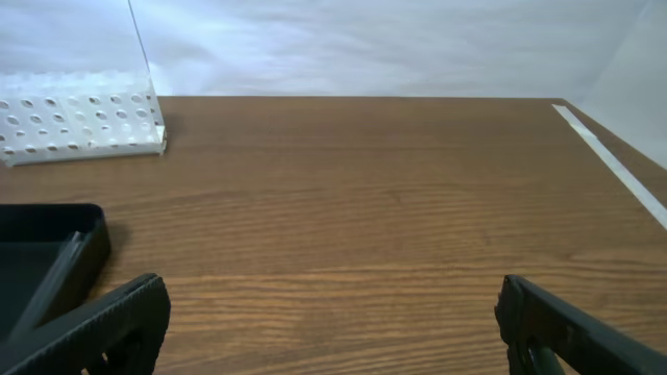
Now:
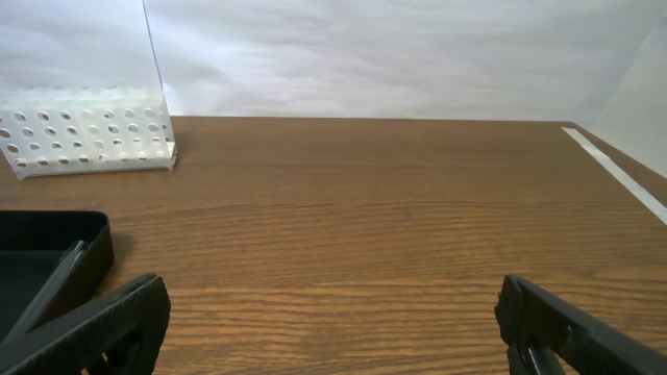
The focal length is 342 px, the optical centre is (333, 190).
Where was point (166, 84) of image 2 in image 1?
[152, 64]
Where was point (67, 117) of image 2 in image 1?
[52, 104]
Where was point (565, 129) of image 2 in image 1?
[555, 107]
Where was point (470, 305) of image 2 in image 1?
[454, 288]
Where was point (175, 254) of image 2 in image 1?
[171, 243]
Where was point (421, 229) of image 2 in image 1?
[410, 213]
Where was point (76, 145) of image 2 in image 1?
[64, 132]
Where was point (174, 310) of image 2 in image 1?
[173, 299]
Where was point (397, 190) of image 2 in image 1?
[387, 173]
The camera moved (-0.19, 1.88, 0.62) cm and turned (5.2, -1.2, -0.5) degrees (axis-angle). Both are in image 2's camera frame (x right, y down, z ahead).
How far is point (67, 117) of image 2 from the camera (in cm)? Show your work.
Match in image 1: (52, 104)
Lens distortion: small
Without the rotation = (52, 104) rotated by (-5.2, 1.2, 0.5) degrees = (69, 135)
Shift in y = 135 - 117 = 18 px
Pixels from centre = 135 - 190 = -55 px
Depth = (focal length * move down - pixels from centre * move ahead) / shift = (342 * 1.88 - (-55) * 0.62) / 18 = (642.96 - (-34.1)) / 18 = 677.06 / 18 = 37.6 cm
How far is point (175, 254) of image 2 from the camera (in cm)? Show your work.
Match in image 1: (171, 243)
Lens distortion: small
Without the rotation = (171, 243) rotated by (-5.2, 1.2, 0.5) degrees = (176, 273)
Shift in y = 273 - 254 = 19 px
Pixels from centre = 273 - 190 = 83 px
Depth = (focal length * move down - pixels from centre * move ahead) / shift = (342 * 1.88 - 83 * 0.62) / 19 = (642.96 - 51.46) / 19 = 591.5 / 19 = 31.1 cm
